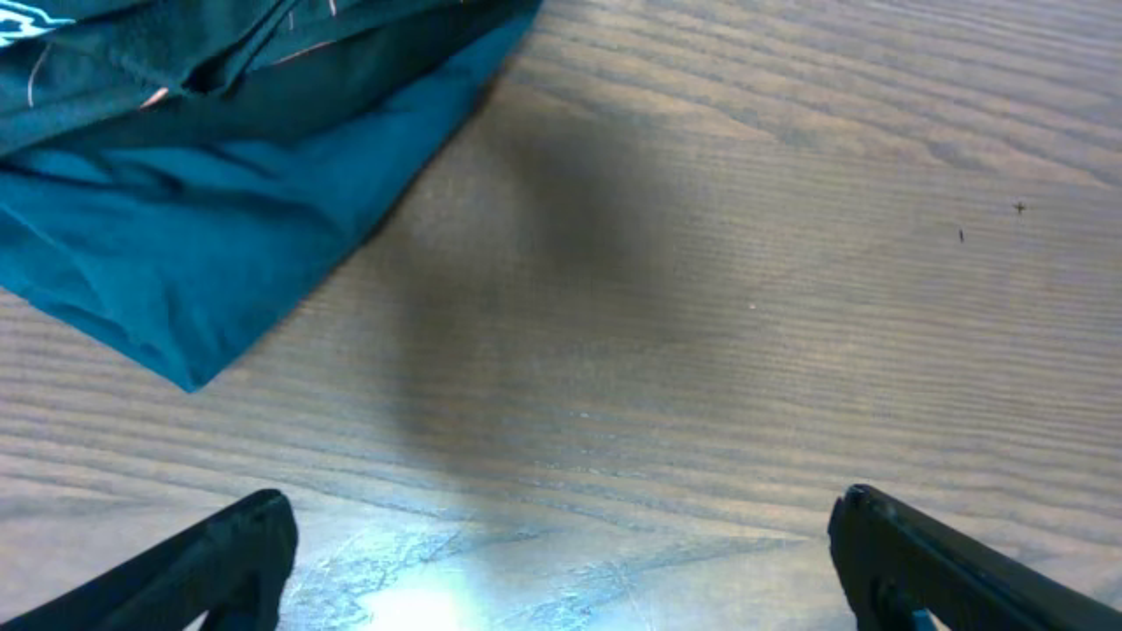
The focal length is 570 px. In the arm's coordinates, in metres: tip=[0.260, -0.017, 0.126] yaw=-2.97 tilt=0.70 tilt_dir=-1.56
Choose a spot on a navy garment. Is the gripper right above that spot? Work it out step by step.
Navy garment: at (172, 242)
Spot straight below the gripper: (515, 478)
Error right in the picture ≈ -0.111 m
Error up in the picture ≈ 0.072 m
Picture right, in the arm's axes = (cos(yaw), sin(yaw)) = (cos(-2.97), sin(-2.97)) = (-0.985, -0.171)
Picture up, in the arm's axes = (-sin(yaw), cos(yaw)) = (0.171, -0.985)
Move = error right · picture right + error up · picture up = -0.111 · (-0.985, -0.171) + 0.072 · (0.171, -0.985) = (0.122, -0.052) m
Goal = tip + move = (0.260, -0.017) + (0.122, -0.052) = (0.382, -0.069) m
Distance to move = √(0.122² + (-0.052)²) = 0.133 m
Lined up (within 0.02 m)? 0.133 ≥ 0.02, so no
